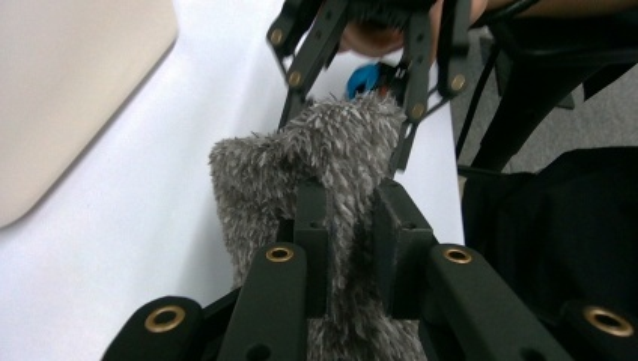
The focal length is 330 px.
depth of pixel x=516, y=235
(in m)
0.338

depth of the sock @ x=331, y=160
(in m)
0.100

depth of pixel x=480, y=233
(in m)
0.364

